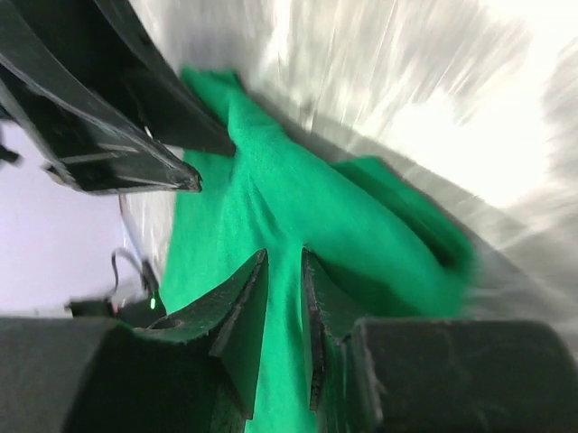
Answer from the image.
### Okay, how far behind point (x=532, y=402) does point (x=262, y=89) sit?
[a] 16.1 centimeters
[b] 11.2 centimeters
[a]

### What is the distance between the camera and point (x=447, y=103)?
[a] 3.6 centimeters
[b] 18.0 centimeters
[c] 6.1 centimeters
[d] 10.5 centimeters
[d]

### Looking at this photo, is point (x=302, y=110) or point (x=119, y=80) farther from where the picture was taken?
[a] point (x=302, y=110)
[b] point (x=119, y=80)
[b]

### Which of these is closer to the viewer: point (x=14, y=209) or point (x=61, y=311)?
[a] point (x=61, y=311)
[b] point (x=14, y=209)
[a]

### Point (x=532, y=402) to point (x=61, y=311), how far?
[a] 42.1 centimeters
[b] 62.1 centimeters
[b]

